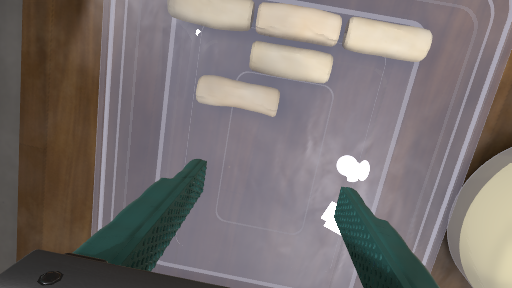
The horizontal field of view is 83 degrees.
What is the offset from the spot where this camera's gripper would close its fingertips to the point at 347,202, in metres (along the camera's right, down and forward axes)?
(0.047, 0.005, -0.024)

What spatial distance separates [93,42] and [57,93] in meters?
0.067

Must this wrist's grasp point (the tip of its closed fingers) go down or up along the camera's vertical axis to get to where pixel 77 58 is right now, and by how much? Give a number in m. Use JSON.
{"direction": "up", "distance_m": 0.117}

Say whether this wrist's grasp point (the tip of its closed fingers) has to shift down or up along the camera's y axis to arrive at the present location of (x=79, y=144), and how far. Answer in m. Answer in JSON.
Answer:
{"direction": "up", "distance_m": 0.031}

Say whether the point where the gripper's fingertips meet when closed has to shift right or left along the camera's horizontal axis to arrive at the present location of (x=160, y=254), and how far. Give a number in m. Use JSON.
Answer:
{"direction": "left", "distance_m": 0.054}

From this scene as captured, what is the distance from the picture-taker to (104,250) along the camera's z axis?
0.093 m

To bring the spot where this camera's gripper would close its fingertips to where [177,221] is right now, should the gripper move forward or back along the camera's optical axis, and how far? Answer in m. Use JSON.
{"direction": "back", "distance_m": 0.055}

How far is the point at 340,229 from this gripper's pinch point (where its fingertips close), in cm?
5.4

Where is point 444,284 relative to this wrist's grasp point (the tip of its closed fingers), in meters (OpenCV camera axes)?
(0.195, 0.121, 0.109)

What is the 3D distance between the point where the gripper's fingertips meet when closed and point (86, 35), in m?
0.237

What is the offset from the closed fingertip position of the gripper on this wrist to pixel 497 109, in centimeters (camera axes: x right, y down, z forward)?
(21.7, -6.5, 6.6)

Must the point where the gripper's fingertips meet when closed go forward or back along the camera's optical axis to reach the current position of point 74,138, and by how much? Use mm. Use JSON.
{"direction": "forward", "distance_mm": 101}

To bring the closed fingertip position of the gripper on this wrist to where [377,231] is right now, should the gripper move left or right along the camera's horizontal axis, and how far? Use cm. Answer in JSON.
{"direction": "right", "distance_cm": 4.9}

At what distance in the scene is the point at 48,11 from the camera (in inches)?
11.01

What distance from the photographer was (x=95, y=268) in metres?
0.071

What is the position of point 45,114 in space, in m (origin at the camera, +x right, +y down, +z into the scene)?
(-0.221, -0.031, 0.303)

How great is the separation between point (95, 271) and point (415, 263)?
0.385ft

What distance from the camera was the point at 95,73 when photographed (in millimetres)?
290

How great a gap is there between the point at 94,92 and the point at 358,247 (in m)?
0.282

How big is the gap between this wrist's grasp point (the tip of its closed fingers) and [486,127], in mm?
227
